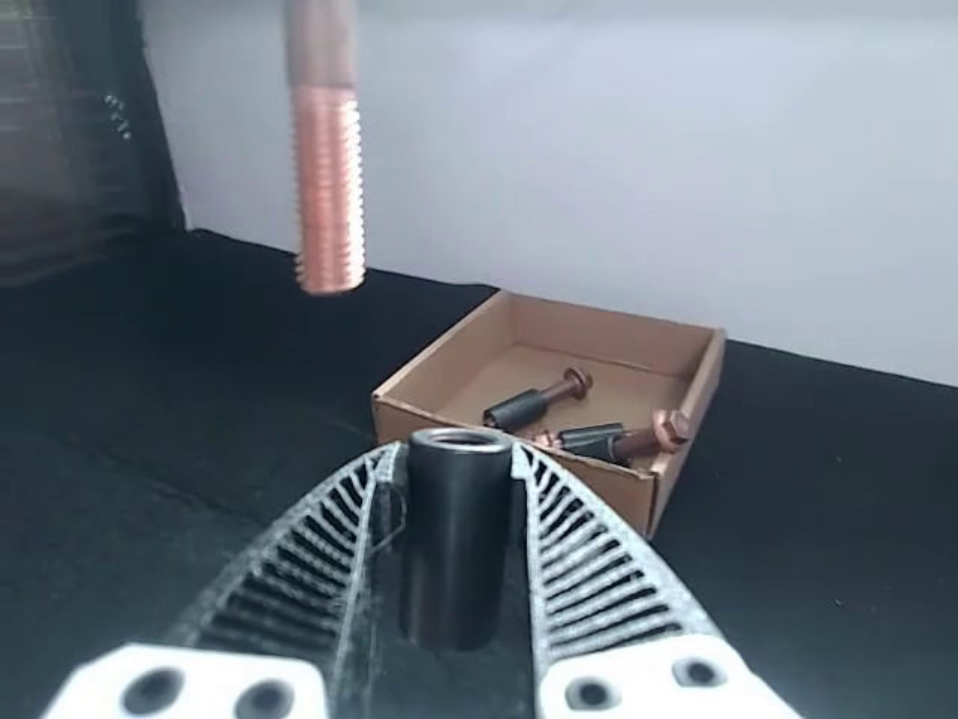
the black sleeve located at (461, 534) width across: 2.0 cm
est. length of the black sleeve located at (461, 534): 4.0 cm
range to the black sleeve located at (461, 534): 11.9 cm
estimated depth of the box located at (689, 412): 32.6 cm
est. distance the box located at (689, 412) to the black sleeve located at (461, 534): 22.9 cm
